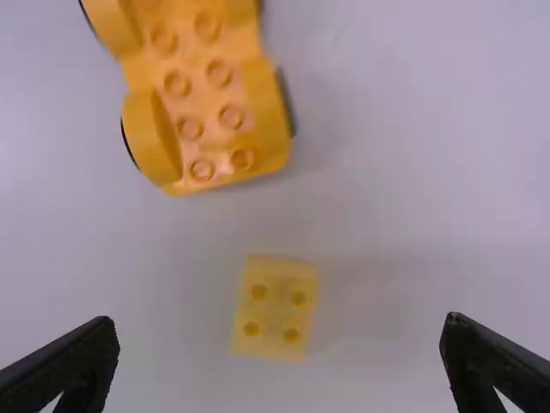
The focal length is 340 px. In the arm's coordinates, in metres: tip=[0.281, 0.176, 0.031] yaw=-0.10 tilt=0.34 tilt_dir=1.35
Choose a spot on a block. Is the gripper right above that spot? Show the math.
Block: pixel (273, 308)
Going straight down, the gripper lands at: (274, 279)
Offset right in the picture ≈ -0.001 m
Offset up in the picture ≈ -0.013 m
Picture right, in the arm's axes = (cos(yaw), sin(yaw)) = (cos(-0.10), sin(-0.10)) = (0.995, -0.100)
Picture up, in the arm's axes = (-sin(yaw), cos(yaw)) = (0.100, 0.995)
Move = offset right × picture right + offset up × picture up = -0.001 × (0.995, -0.100) + (-0.013) × (0.100, 0.995) = (-0.002, -0.013) m
Goal = tip + move = (0.281, 0.176) + (-0.002, -0.013) = (0.279, 0.163) m
Length of the move = √((-0.002)² + (-0.013)²) = 0.013 m
Lined up (within 0.02 m)? 0.013 < 0.02, so yes
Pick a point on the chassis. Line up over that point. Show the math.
Chassis: pixel (197, 112)
Going straight down, the gripper lands at: (274, 279)
Offset right in the picture ≈ -0.028 m
Offset up in the picture ≈ 0.067 m
Picture right, in the arm's axes = (cos(yaw), sin(yaw)) = (cos(-0.10), sin(-0.10)) = (0.995, -0.100)
Picture up, in the arm's axes = (-sin(yaw), cos(yaw)) = (0.100, 0.995)
Move = offset right × picture right + offset up × picture up = -0.028 × (0.995, -0.100) + 0.067 × (0.100, 0.995) = (-0.021, 0.069) m
Goal = tip + move = (0.281, 0.176) + (-0.021, 0.069) = (0.260, 0.245) m
Length of the move = √((-0.021)² + 0.069²) = 0.072 m
Lined up already (within 0.02 m)? 0.072 ≥ 0.02, so no
